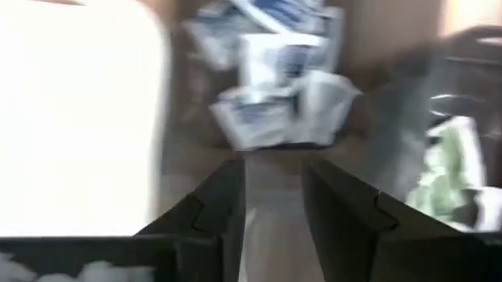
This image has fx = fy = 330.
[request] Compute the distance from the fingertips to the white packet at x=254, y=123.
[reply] 0.118 m
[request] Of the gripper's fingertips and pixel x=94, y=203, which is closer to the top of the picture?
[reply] the gripper's fingertips
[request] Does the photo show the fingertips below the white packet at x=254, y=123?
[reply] yes
